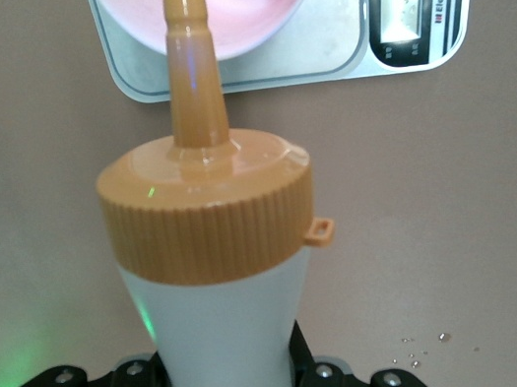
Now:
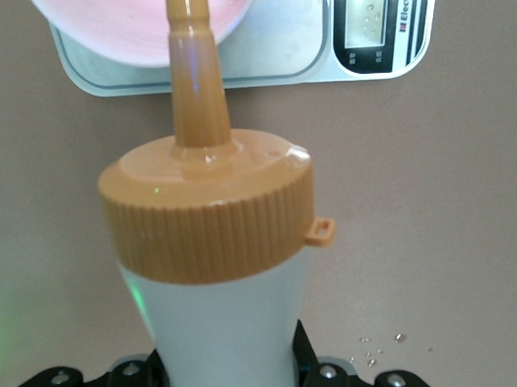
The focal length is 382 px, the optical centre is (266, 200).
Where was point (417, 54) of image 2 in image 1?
[453, 45]
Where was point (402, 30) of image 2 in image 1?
[437, 21]
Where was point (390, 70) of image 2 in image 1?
[426, 62]
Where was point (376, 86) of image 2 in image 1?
[412, 79]
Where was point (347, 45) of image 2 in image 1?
[383, 40]
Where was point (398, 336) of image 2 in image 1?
[441, 335]
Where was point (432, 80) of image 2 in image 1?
[469, 70]
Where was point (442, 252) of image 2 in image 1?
[485, 246]
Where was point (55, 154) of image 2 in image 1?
[100, 163]
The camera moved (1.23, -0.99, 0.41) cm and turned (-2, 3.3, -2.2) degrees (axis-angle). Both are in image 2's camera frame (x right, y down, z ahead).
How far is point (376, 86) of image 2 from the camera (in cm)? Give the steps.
Match in image 1: (412, 79)
Lens distortion: small
Without the rotation = (412, 79) rotated by (2, -3.3, 2.2) degrees = (394, 72)
Shift in x = 394 - 376 = 18 px
Pixels from centre = 394 - 266 = 128 px
Depth = (focal length · move right - pixels from centre · move ahead) / shift = (382 · 1.23 - 128 · 0.41) / 18 = (469.86 - 52.48) / 18 = 417.38 / 18 = 23.2 cm
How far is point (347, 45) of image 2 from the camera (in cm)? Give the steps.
Match in image 1: (383, 40)
Lens distortion: small
Without the rotation = (383, 40) rotated by (2, -3.3, 2.2) degrees = (367, 31)
Shift in x = 367 - 347 = 20 px
Pixels from centre = 367 - 266 = 101 px
Depth = (focal length · move right - pixels from centre · move ahead) / shift = (382 · 1.23 - 101 · 0.41) / 20 = (469.86 - 41.41) / 20 = 428.45 / 20 = 21.4 cm
